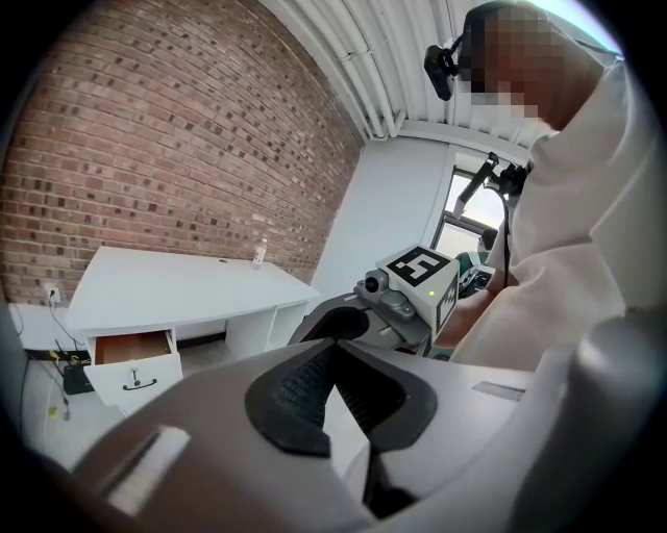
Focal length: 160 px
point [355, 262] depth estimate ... 1.85 m
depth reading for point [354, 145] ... 1.69 m
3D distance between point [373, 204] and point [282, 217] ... 1.07 m
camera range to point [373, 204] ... 1.78 m
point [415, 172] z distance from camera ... 1.56 m
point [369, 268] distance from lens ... 1.78 m
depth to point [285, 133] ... 0.98 m
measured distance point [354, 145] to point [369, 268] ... 1.56 m
